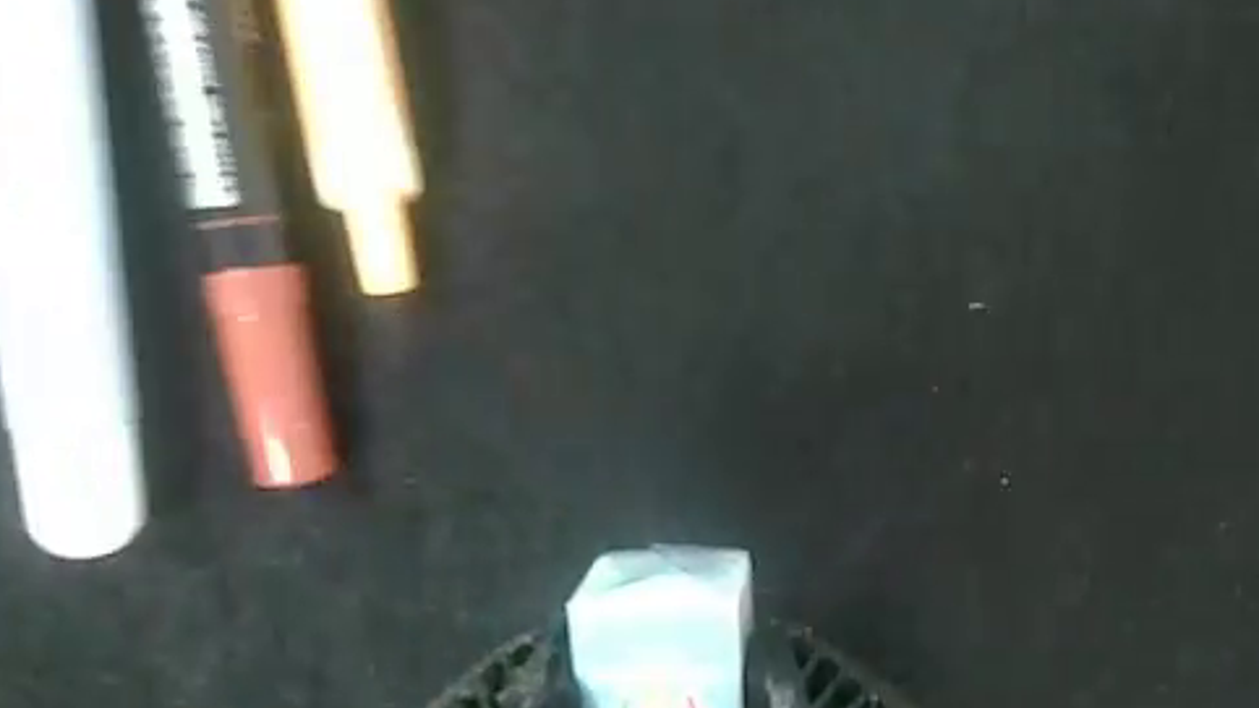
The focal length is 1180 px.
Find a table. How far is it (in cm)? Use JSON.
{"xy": [1179, 286], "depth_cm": 15.5}
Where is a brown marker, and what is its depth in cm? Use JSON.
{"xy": [220, 186], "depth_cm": 12.9}
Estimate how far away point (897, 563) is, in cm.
15.7
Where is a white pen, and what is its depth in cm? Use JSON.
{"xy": [53, 286], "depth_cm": 12.5}
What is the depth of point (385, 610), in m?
0.15
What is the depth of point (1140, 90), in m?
0.15
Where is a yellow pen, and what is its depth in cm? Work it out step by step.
Pixel: (340, 82)
Endpoints: (294, 102), (404, 80)
Apparent size = sqrt((404 - 294)^2 + (102 - 80)^2) = 112 px
True size: about 1.2 cm
Depth = focal length * true size / apparent size = 1180 * 1.2 / 112 = 12.6 cm
